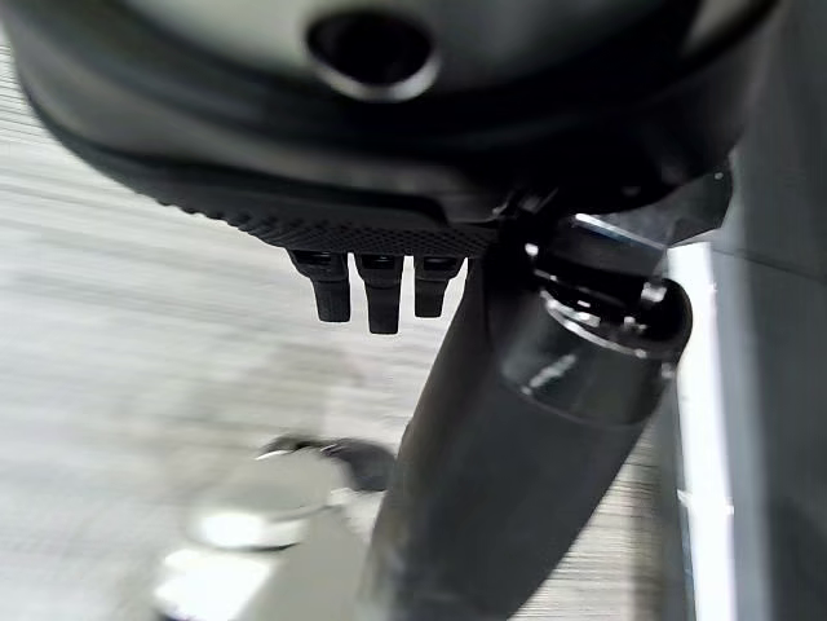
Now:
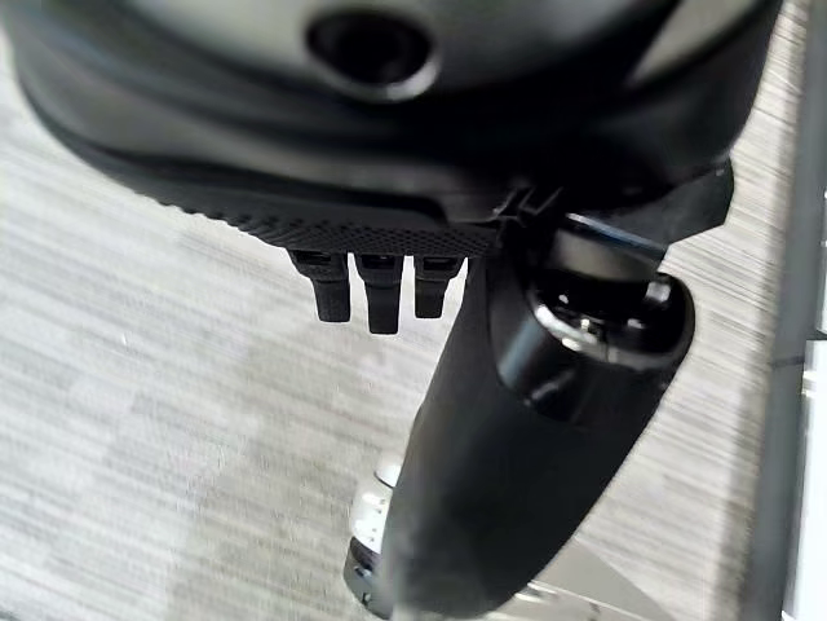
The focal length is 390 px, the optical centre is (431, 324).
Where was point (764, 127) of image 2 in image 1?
hidden
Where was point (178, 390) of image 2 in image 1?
[53, 438]
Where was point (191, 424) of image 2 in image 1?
[78, 472]
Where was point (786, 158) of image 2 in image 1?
hidden
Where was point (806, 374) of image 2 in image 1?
hidden
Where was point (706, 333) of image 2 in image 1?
hidden
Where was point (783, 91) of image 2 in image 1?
hidden
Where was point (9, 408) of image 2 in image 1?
out of view
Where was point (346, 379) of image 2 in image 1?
[247, 386]
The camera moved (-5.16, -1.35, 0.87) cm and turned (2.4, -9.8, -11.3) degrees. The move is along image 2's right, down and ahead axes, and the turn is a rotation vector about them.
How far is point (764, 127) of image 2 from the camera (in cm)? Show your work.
Same point in image 1: hidden, so can't triangulate
Depth ≈ 76.9 cm
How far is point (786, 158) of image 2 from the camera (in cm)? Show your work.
Same point in image 1: hidden, so can't triangulate
Depth ≈ 75.4 cm
